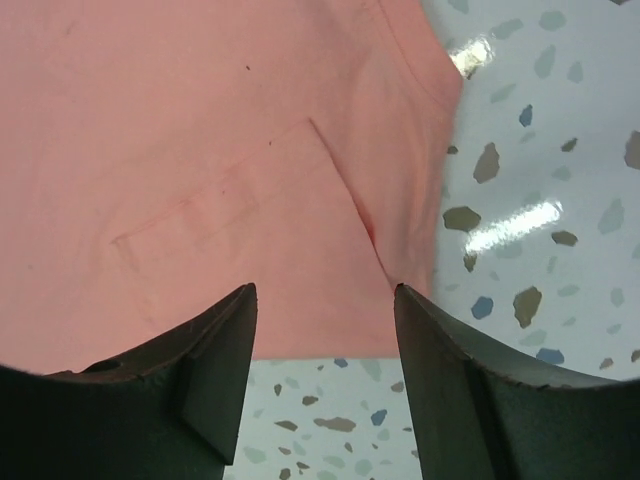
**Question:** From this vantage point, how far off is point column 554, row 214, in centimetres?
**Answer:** 22cm.

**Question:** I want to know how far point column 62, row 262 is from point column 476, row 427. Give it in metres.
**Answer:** 0.34m.

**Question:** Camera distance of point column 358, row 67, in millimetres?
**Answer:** 225mm.

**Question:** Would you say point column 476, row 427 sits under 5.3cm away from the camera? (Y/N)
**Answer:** N.

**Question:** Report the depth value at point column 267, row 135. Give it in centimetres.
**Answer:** 25cm.

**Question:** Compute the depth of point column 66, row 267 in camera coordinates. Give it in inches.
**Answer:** 12in.

